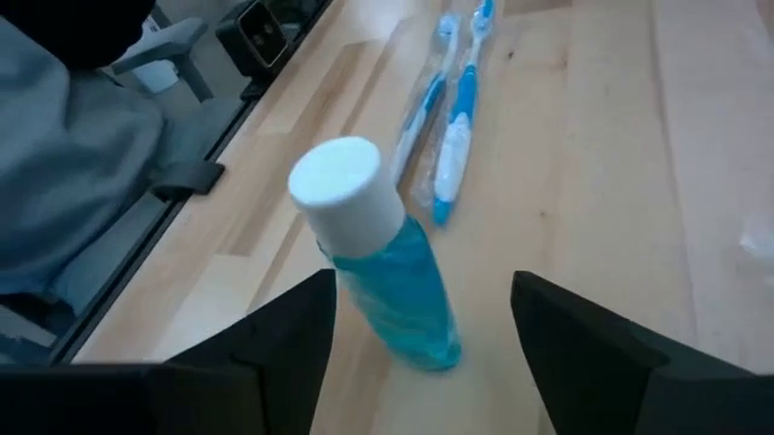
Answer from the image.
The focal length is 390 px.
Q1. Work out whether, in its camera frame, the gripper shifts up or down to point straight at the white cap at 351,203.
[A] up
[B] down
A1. [A] up

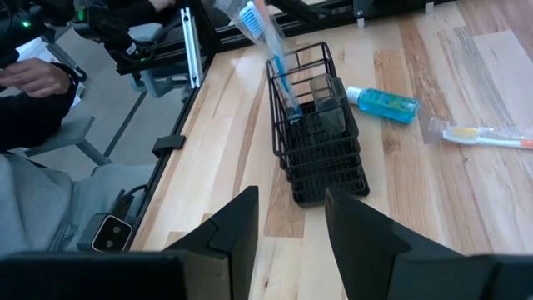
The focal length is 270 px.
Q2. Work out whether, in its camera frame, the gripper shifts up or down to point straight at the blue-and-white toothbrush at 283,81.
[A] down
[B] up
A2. [B] up

